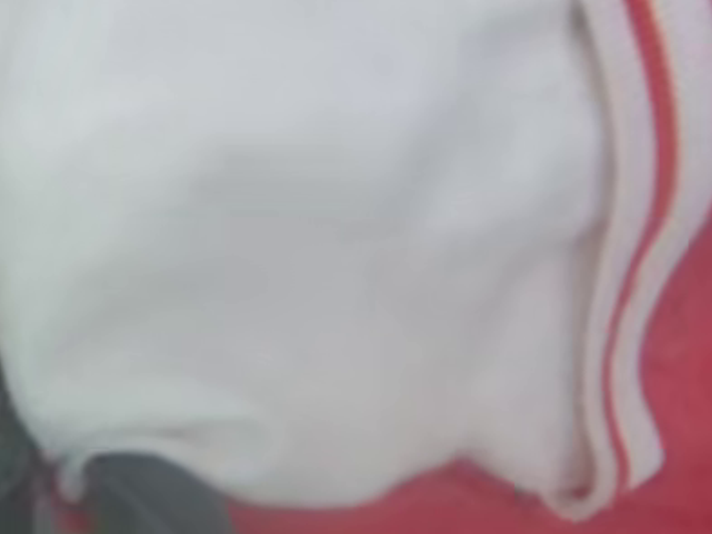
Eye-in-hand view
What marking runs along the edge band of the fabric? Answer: A red stripe runs along the pale edge band.
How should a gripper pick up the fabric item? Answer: Pinch a fold or edge of the fabric gently and lift it slowly so it doesn't slip.
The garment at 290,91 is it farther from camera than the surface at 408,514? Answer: No.
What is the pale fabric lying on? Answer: A red surface
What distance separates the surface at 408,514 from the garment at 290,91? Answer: 6.1 centimeters.
